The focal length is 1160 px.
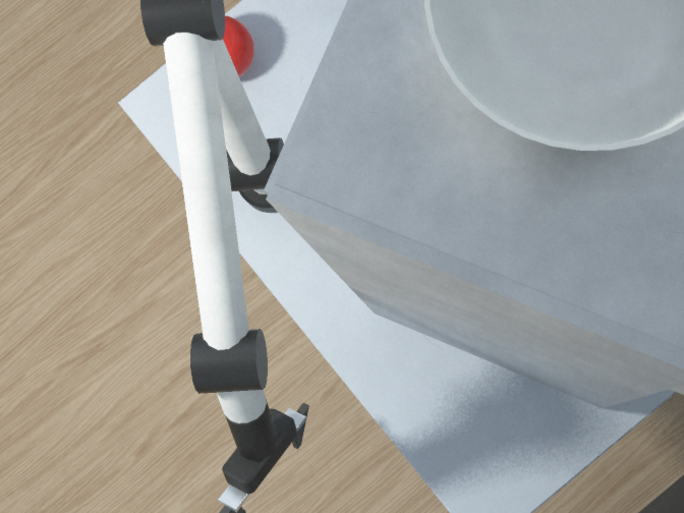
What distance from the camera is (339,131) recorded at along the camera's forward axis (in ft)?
2.247

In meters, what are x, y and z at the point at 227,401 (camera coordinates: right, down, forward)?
(-0.104, 0.132, 1.056)

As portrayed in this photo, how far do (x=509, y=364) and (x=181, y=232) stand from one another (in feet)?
3.152

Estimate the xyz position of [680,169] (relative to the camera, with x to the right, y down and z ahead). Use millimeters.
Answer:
(192, -49, 656)

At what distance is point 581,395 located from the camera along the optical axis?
1183 mm

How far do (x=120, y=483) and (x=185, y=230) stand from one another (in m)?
0.445

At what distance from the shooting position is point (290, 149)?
27.05 inches

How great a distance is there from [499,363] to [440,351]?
7.3 centimetres

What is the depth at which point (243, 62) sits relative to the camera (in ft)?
4.316

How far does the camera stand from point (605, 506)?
1.864 metres

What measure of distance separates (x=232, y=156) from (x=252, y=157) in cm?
2.1

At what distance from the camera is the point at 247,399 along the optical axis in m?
1.055

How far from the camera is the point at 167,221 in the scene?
2.032 m

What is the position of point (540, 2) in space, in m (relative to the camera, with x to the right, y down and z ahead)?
(0.116, -0.148, 0.677)

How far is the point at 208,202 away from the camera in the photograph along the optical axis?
0.990 m

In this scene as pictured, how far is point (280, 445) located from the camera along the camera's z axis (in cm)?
114.8

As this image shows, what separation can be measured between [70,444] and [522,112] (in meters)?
1.513
